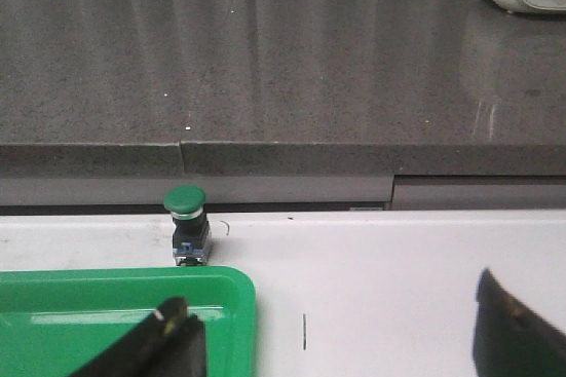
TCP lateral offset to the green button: left: 136 mm
